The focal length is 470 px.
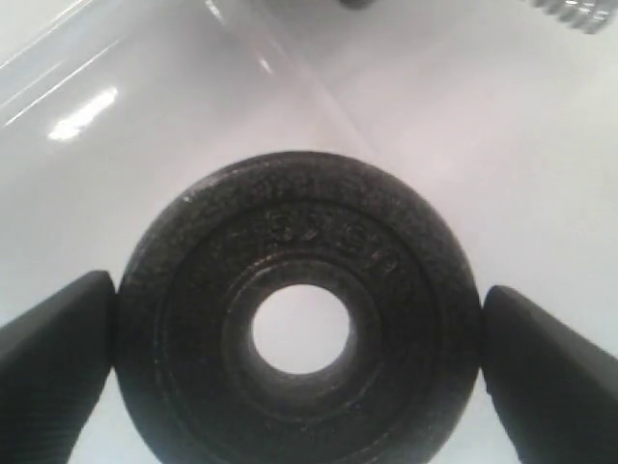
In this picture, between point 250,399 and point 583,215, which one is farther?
point 583,215

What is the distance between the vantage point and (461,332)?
0.10m

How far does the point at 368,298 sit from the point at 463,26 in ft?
0.65

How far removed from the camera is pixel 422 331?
0.316 ft

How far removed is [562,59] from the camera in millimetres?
246

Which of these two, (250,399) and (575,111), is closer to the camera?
(250,399)

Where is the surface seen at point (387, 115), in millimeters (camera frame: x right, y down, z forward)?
(41, -49, 245)

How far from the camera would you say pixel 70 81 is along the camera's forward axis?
0.793ft

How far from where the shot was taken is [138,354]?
9.4cm

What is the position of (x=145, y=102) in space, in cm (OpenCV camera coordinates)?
(-8.2, -5.4, 24.1)

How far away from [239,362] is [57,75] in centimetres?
20.8

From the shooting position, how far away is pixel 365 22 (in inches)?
9.89

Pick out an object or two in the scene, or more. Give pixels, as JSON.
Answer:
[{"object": "plate", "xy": [300, 313]}]

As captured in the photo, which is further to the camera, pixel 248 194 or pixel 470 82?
pixel 470 82

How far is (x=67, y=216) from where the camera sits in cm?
23.6

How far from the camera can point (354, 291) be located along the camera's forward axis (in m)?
0.10

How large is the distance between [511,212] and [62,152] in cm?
22.6

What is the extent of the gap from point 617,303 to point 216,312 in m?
0.22
